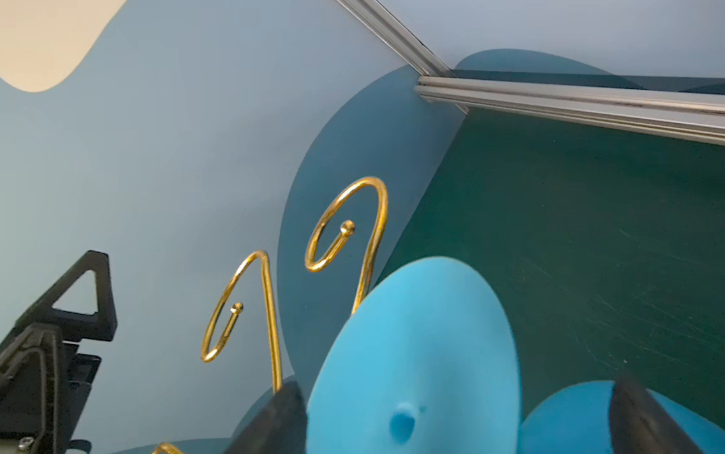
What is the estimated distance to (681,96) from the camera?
335mm

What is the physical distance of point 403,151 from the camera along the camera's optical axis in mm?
806

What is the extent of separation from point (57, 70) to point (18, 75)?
3.7cm

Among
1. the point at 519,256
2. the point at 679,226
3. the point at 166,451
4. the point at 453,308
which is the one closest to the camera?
the point at 453,308

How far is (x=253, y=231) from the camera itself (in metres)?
0.758

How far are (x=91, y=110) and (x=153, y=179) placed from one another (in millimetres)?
112

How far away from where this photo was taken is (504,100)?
557 millimetres

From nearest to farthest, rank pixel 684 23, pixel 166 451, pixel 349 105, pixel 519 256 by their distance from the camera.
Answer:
pixel 684 23 < pixel 519 256 < pixel 349 105 < pixel 166 451

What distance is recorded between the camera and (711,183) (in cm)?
36.1

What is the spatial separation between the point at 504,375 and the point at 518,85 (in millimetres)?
523

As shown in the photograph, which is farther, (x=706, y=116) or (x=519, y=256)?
(x=519, y=256)

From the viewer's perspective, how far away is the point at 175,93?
0.658 m

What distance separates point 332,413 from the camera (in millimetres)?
131

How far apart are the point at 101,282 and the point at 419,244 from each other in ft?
1.415

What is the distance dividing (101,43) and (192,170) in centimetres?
19.1

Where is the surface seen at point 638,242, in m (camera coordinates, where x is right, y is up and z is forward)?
(0.285, -0.017, 0.405)

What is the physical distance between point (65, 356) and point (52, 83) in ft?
1.313

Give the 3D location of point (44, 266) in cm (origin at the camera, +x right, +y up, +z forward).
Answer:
(-40.6, -3.9, 67.7)

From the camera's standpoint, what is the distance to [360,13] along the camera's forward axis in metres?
0.683

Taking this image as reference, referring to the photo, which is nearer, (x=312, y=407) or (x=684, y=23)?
(x=312, y=407)

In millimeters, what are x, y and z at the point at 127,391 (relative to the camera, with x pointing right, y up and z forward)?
(-335, -217, 769)

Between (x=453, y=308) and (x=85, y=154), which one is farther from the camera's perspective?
(x=85, y=154)

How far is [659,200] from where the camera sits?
0.401 m
